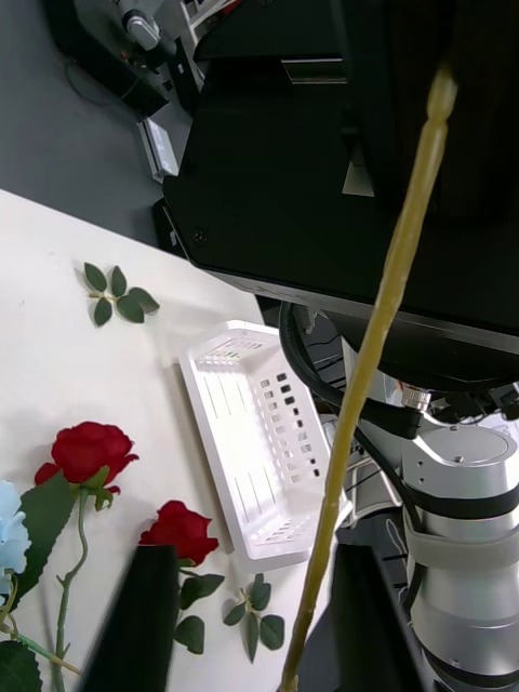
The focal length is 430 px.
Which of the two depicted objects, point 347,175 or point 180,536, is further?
point 180,536

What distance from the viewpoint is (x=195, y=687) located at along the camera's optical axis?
0.486m

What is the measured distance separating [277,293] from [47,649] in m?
0.434

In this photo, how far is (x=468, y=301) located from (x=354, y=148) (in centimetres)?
3.6

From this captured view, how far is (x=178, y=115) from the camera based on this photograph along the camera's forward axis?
129.06 inches

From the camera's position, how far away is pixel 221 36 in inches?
3.67

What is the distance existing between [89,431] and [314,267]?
406 millimetres

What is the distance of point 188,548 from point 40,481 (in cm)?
18.4

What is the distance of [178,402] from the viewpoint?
0.664m

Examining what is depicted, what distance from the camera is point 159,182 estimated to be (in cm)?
255.3

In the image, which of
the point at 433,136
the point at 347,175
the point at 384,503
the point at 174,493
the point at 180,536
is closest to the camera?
the point at 433,136

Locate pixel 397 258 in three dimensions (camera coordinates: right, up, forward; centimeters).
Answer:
(2.3, 1.4, 6.9)

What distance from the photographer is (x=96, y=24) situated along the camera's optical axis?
219.3cm

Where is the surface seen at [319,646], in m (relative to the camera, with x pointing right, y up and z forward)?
(0.310, -1.497, 2.091)

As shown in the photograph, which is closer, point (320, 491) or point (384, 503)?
point (320, 491)

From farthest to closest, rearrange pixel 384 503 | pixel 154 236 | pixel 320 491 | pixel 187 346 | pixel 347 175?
pixel 154 236 > pixel 384 503 > pixel 320 491 > pixel 187 346 > pixel 347 175

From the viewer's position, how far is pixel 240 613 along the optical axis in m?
0.595

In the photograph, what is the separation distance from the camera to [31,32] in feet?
6.572

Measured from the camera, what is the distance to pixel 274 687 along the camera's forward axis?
600mm

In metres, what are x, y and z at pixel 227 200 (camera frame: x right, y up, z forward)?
(-0.006, 0.031, 0.091)

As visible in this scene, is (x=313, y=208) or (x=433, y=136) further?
(x=313, y=208)

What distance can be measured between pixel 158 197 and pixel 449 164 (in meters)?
2.626

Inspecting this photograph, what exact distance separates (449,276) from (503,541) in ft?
0.714
